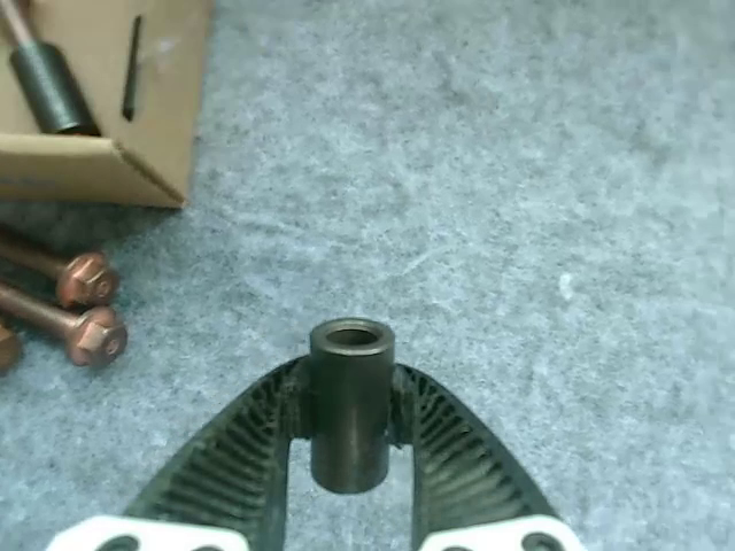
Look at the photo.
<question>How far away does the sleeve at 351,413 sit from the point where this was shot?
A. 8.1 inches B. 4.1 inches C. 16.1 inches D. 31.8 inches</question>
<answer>B.</answer>
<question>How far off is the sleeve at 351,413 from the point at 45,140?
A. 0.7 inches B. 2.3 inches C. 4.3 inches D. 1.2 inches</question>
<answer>C.</answer>
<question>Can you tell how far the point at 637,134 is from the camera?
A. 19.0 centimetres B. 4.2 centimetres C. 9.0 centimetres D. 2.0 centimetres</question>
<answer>A.</answer>
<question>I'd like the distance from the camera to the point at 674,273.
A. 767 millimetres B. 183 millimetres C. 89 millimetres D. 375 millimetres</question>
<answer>B.</answer>
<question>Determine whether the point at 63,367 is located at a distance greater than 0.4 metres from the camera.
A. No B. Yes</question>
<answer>A.</answer>
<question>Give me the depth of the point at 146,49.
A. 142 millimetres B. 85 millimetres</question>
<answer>A.</answer>
